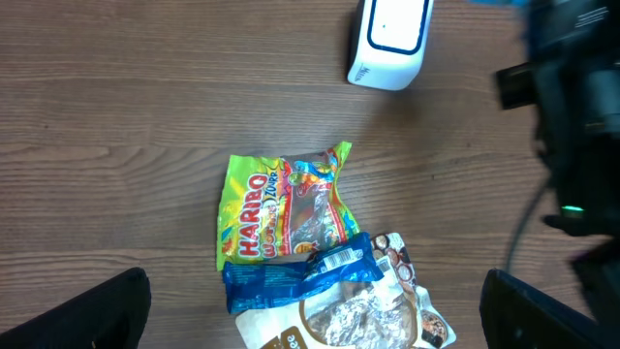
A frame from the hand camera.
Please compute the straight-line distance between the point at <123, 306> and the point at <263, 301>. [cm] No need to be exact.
30 cm
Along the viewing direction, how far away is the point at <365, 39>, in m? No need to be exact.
0.39 m
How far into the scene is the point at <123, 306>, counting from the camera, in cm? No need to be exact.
8 cm
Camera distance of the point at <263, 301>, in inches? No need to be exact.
14 in
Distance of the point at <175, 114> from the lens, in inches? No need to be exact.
16 in
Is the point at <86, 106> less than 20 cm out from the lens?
No
